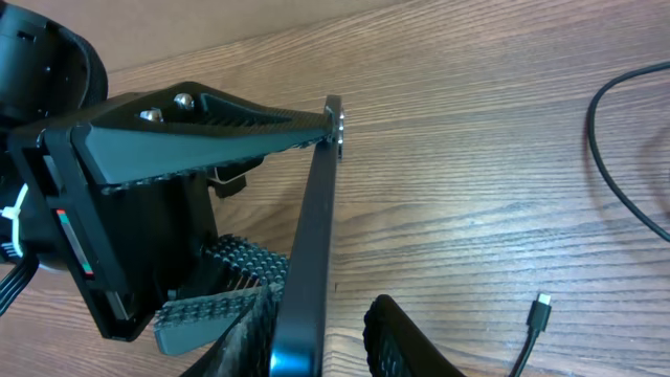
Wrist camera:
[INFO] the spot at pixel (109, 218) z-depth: 11.9 centimeters.
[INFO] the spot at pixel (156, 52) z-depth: 53.5 centimeters.
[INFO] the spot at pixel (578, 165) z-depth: 28.4 centimeters.
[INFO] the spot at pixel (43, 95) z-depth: 16.5 centimeters.
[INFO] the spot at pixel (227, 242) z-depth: 18.3 centimeters.
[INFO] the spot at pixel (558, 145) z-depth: 29.5 centimeters.
